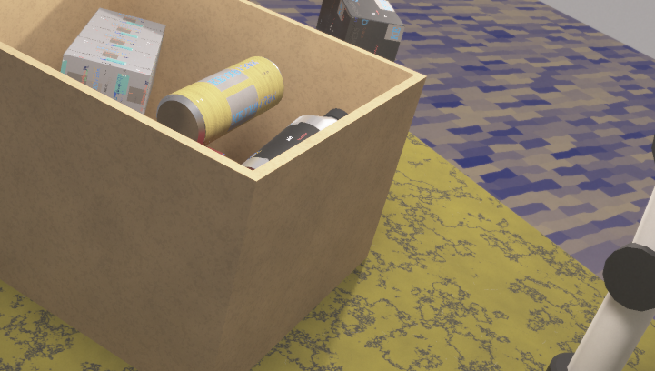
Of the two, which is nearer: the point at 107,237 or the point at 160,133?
the point at 160,133

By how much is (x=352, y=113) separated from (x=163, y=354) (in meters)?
0.25

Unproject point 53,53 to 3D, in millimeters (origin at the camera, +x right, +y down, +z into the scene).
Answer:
(-305, -147, 847)

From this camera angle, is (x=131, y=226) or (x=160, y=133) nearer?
(x=160, y=133)

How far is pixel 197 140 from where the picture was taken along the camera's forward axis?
64.7 centimetres

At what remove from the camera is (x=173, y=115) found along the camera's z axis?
649 mm

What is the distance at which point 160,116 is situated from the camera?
2.157 ft

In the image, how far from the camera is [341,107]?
0.79m

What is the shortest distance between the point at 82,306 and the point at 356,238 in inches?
10.96

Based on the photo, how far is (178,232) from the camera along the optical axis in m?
0.55

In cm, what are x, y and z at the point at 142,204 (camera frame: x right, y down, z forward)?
(-13.6, 1.4, 55.9)

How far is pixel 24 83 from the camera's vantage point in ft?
1.89

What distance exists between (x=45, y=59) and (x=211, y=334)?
1.414 feet

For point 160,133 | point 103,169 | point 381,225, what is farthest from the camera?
point 381,225

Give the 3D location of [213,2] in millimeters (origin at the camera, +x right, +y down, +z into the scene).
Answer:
(-122, -196, 821)

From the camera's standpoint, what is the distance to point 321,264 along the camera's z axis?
0.71 m

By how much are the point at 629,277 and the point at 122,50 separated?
480 mm

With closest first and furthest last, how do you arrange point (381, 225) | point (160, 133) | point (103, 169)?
1. point (160, 133)
2. point (103, 169)
3. point (381, 225)

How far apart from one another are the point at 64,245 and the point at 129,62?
16.8 cm

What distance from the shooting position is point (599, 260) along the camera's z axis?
8.929 ft

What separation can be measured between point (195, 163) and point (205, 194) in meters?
0.02

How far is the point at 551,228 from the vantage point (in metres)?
2.84
